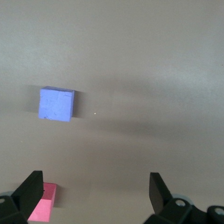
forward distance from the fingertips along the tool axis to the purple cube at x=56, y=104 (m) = 0.192
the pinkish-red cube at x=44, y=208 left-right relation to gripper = left
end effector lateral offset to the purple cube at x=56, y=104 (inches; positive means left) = 3.5
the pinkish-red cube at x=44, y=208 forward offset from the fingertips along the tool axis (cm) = 22.1
